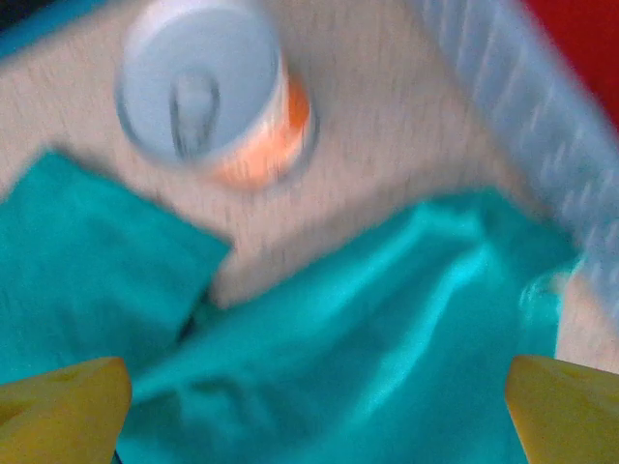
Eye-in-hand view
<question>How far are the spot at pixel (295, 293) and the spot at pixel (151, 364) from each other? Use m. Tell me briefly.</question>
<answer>From the spot at pixel (295, 293) to the spot at pixel (151, 364) it is 0.08 m.</answer>
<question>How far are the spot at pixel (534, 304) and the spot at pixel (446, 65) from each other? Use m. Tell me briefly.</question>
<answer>From the spot at pixel (534, 304) to the spot at pixel (446, 65) it is 0.12 m.</answer>
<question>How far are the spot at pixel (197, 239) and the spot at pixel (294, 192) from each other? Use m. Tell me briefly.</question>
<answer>From the spot at pixel (197, 239) to the spot at pixel (294, 192) it is 0.06 m.</answer>
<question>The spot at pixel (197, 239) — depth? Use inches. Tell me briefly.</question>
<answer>The range from the camera to the spot at pixel (197, 239) is 8 in.</answer>
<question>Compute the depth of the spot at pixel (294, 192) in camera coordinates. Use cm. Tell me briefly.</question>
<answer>Measured from the camera, the spot at pixel (294, 192) is 20 cm away.</answer>
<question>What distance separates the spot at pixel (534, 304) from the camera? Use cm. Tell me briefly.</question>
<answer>From the viewpoint of this photo, the spot at pixel (534, 304) is 16 cm away.</answer>
